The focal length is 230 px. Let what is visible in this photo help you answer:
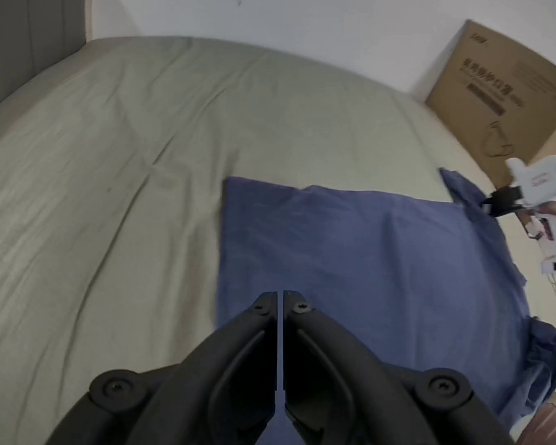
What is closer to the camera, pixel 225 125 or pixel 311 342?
pixel 311 342

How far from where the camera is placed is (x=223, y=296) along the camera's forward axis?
0.19 meters

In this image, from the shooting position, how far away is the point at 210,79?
41.0cm

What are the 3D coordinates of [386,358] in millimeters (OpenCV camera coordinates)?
(100, 130, 181)

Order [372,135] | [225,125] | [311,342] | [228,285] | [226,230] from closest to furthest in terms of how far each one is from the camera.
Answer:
[311,342]
[228,285]
[226,230]
[225,125]
[372,135]

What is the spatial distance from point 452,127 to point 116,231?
108.2 centimetres

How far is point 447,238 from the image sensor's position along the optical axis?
0.981 ft

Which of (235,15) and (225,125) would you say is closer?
(225,125)

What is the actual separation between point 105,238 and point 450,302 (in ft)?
1.28

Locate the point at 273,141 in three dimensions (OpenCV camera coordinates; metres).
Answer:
(-0.007, -0.117, 0.325)

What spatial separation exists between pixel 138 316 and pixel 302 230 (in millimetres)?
175

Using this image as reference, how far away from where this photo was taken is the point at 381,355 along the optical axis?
18.2 cm

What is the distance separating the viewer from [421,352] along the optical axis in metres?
0.19

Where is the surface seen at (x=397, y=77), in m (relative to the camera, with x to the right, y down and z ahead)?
(0.515, -0.605, 0.778)

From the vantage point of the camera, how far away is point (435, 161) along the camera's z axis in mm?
456

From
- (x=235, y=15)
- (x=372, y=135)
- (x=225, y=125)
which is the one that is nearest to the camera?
(x=225, y=125)

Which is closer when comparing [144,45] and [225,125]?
[225,125]

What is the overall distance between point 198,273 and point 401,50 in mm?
1037

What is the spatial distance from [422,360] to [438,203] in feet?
0.90

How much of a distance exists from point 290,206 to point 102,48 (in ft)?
2.60

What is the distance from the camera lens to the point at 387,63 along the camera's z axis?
2.387 feet

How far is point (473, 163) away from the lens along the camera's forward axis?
57.9 cm

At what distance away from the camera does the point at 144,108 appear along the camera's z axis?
0.30m
